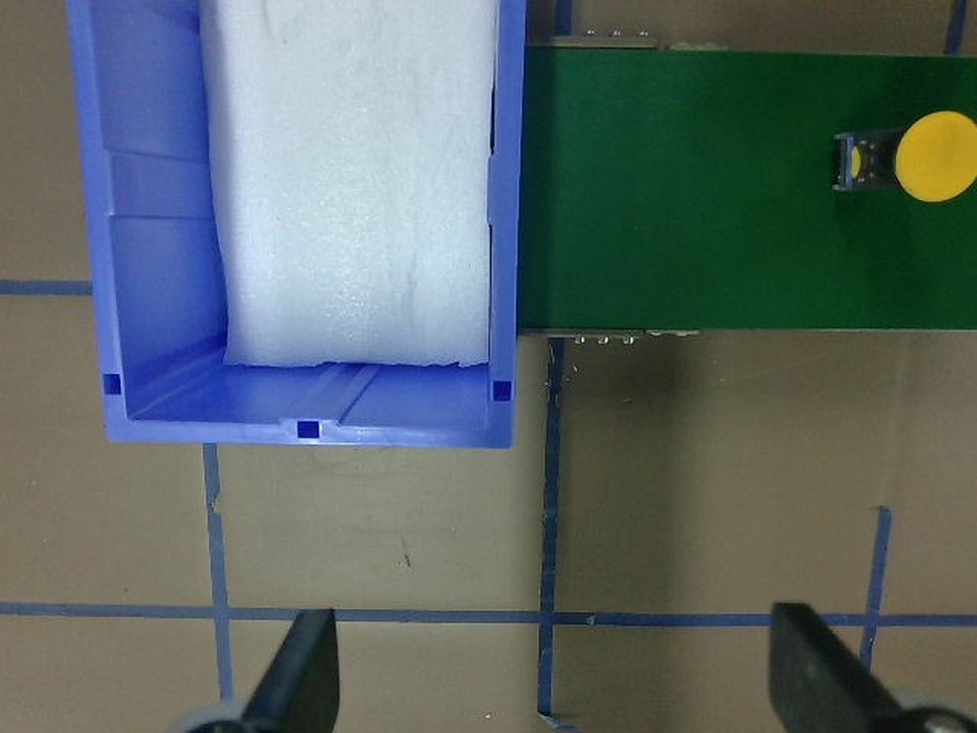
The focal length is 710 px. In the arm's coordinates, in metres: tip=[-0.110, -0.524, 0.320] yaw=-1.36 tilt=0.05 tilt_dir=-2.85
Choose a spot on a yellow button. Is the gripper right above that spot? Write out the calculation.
Yellow button: pixel (931, 158)
Spot straight below the gripper: (518, 421)
Error right in the picture ≈ 0.184 m
Error up in the picture ≈ 0.119 m
Picture right, in the arm's axes = (cos(yaw), sin(yaw)) = (cos(-1.36), sin(-1.36)) = (0.209, -0.978)
Picture up, in the arm's axes = (-sin(yaw), cos(yaw)) = (0.978, 0.209)
Move = error right × picture right + error up × picture up = 0.184 × (0.209, -0.978) + 0.119 × (0.978, 0.209) = (0.155, -0.155) m
Goal = tip + move = (-0.110, -0.524) + (0.155, -0.155) = (0.045, -0.679) m
Distance to move = √(0.155² + (-0.155)²) = 0.219 m
Lined up (within 0.02 m)? 0.219 ≥ 0.02, so no
